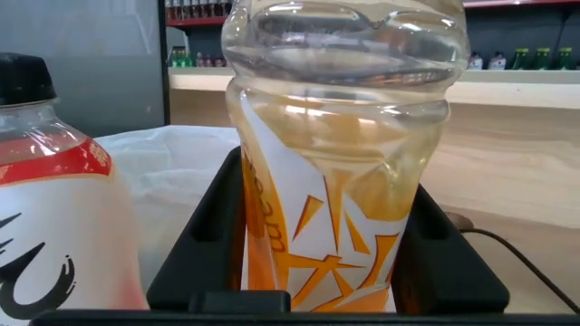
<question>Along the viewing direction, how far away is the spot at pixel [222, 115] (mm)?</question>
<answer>455mm.</answer>
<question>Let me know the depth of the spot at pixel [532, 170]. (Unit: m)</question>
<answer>0.348m.</answer>
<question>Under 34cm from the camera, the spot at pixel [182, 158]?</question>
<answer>Yep.</answer>
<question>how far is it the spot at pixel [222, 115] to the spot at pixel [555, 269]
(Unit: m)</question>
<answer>0.439m.</answer>
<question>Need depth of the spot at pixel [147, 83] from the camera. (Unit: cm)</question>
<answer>37.3cm.</answer>
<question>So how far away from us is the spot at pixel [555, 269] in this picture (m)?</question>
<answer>0.298m.</answer>
